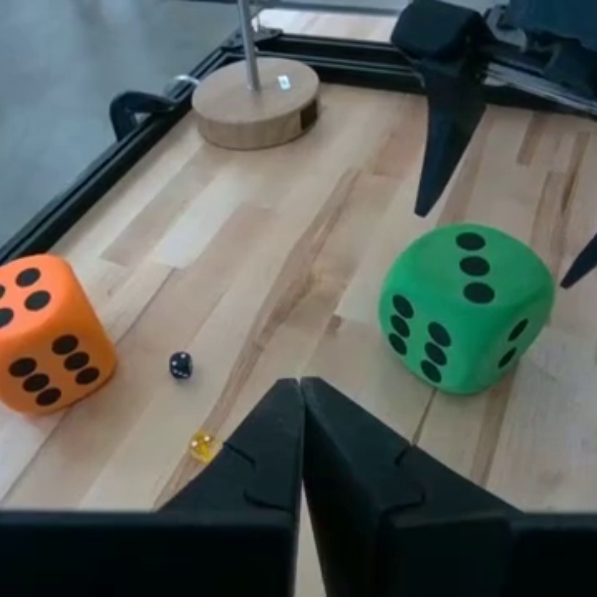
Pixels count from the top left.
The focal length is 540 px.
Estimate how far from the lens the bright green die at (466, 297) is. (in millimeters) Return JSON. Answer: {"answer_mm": 303}
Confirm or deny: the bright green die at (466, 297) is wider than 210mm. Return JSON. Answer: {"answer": false}
